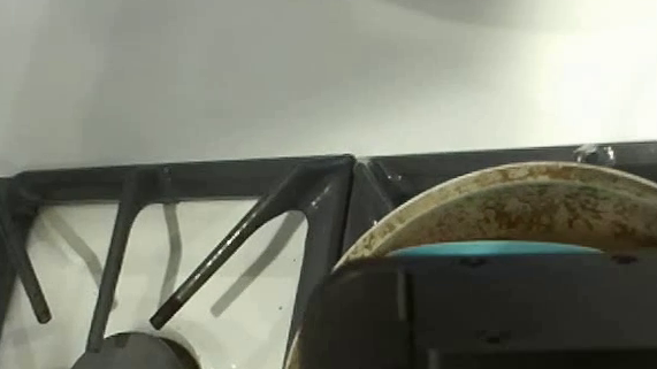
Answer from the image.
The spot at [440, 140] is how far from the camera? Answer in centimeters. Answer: 40.3
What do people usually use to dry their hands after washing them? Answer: A towel
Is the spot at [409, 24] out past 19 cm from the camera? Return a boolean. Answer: True
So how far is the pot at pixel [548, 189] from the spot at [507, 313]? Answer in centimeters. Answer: 15.2
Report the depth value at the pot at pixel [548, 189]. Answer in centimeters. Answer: 27.7
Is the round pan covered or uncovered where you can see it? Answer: The part that can be seen is uncovered.
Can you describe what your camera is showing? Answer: A white stovetop with dark metal grates, and a round, brown-stained pan with something light blue in it, partly hidden by a dark gripper at the lower right.
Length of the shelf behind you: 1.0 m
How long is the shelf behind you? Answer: The shelf behind you is 1.0 m long.
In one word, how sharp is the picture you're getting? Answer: Blurry
